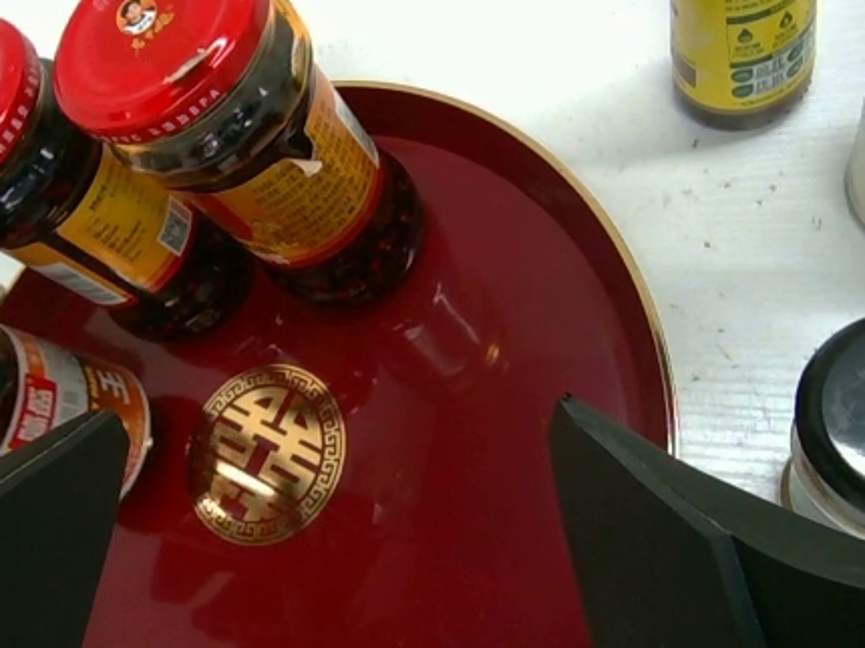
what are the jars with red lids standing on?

a dark red tray with a gold rim

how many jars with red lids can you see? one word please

two

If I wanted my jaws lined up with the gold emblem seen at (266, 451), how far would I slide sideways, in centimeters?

left: 3.1 centimeters

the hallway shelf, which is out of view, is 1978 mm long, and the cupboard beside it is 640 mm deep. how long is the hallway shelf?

the hallway shelf is 1978 mm long.

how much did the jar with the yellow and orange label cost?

i can't tell what it cost from the photo.

